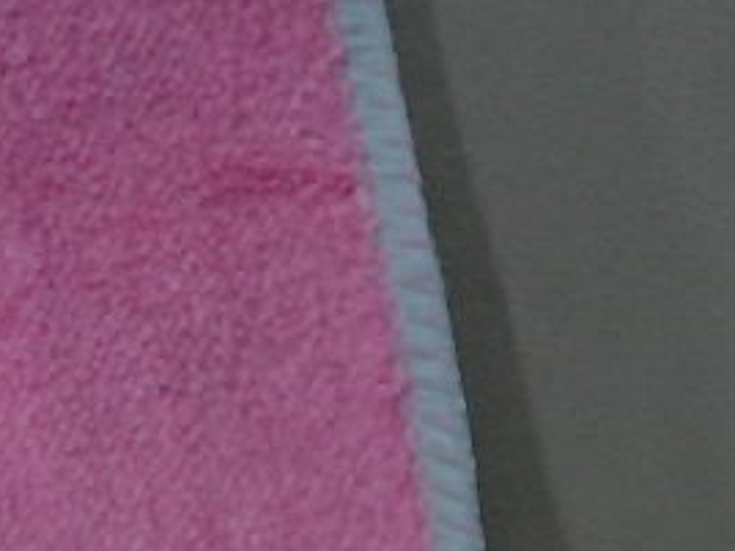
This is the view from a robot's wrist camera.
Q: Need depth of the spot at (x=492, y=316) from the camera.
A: Maybe 190 millimeters.
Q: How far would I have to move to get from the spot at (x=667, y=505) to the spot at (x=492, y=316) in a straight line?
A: Approximately 38 millimeters.
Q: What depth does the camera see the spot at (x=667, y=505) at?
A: Somewhere near 182 millimeters.
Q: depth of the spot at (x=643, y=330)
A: Estimated at 182 millimeters.
